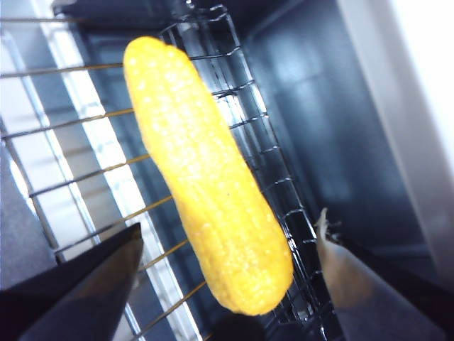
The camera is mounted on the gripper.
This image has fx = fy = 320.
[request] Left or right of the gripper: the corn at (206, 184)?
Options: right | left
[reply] left
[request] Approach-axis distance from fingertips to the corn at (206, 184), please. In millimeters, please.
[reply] 10 mm
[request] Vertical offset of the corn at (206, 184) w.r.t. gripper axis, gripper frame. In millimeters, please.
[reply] Up: 17 mm
